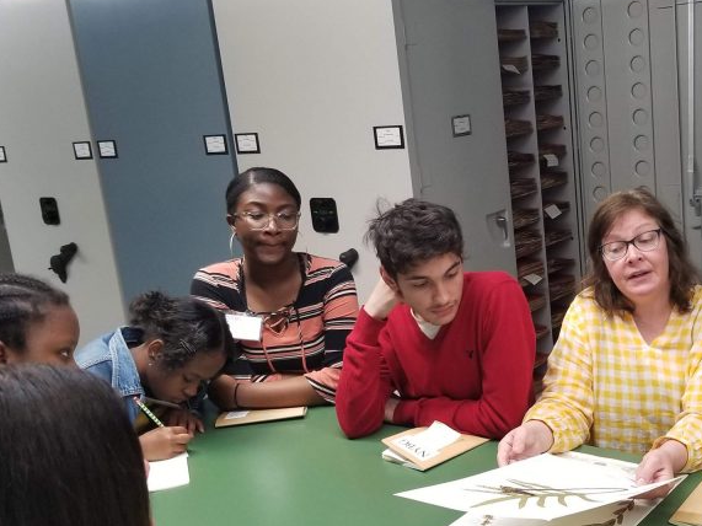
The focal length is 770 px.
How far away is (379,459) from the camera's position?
1.66 metres

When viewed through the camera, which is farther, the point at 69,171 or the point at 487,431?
the point at 69,171

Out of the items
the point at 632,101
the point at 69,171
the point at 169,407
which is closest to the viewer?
the point at 169,407

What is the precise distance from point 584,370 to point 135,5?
2.63 m

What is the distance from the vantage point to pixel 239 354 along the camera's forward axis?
2181 mm

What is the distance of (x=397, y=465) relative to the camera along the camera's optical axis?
5.30 feet

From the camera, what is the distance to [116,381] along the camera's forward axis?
1.87m

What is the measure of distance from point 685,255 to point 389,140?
1382mm

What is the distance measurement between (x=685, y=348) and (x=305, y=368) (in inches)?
40.3

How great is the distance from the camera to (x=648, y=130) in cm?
332

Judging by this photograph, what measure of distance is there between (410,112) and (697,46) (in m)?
1.25

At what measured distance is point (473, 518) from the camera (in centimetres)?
134

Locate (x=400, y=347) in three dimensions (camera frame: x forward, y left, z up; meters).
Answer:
(1.90, -0.12, -0.21)

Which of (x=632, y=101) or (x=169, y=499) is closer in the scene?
(x=169, y=499)

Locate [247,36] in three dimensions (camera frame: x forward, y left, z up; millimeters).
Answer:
(3138, 408, 902)

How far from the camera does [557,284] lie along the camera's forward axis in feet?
12.4

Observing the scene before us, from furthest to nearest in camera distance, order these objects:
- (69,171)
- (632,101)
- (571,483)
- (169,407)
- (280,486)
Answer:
1. (69,171)
2. (632,101)
3. (169,407)
4. (280,486)
5. (571,483)

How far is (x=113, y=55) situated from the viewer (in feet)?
11.8

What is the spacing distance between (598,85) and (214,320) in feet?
7.62

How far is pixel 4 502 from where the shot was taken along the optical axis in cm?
71

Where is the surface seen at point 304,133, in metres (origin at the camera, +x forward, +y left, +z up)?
(3.08, 0.18, 0.51)

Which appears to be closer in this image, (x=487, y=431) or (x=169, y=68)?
(x=487, y=431)

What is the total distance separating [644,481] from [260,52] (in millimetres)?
2353
